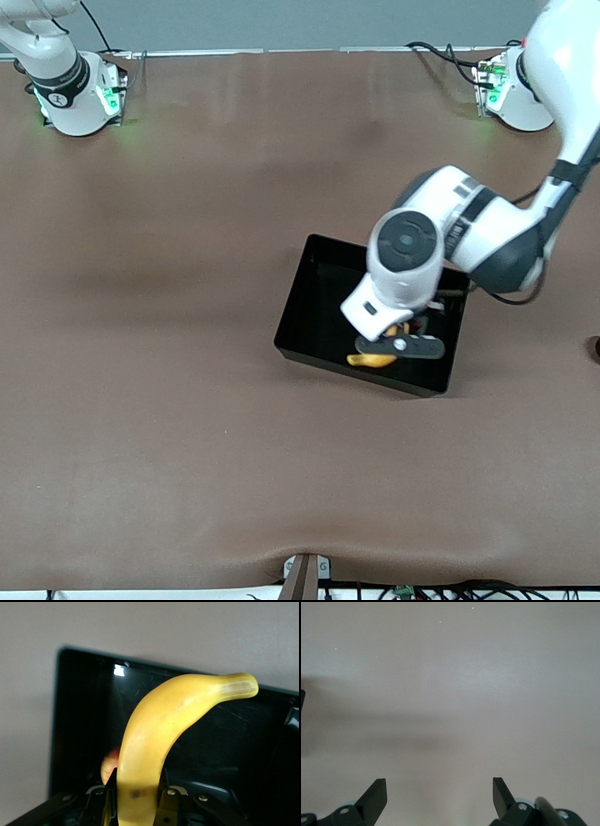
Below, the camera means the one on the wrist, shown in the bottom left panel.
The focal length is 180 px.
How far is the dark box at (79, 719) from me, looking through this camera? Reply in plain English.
Maybe 0.271 metres.
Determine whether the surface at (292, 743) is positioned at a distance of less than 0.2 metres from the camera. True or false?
false
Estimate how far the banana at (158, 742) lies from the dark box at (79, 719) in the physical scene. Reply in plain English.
That's roughly 0.191 metres.
